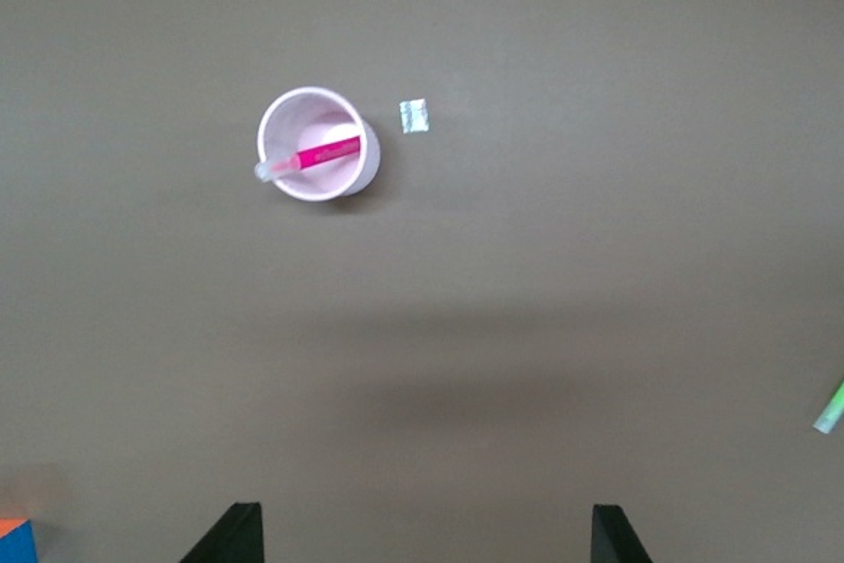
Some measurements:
From the hand's current position, the cup is to the left.
From the end effector fingertips to the pink marker it is 0.360 metres.
The cup sits 0.510 metres from the camera.
The up/down move of the end effector in its own frame that lines it up with the cup is 0.202 metres up.
